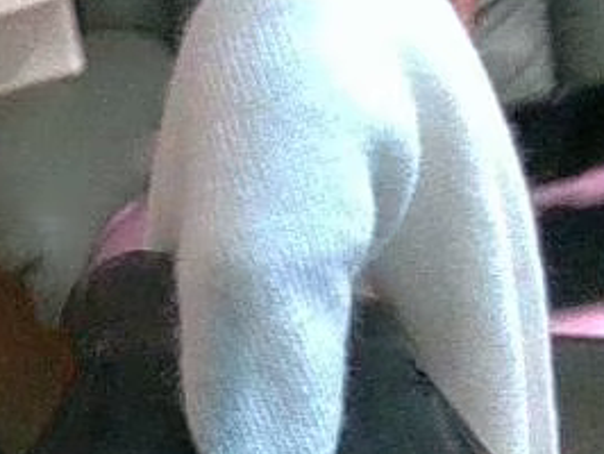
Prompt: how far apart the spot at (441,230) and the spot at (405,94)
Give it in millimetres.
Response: 15

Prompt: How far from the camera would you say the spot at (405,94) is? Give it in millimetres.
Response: 76

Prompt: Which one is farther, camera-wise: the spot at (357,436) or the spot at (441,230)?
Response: spot at (441,230)

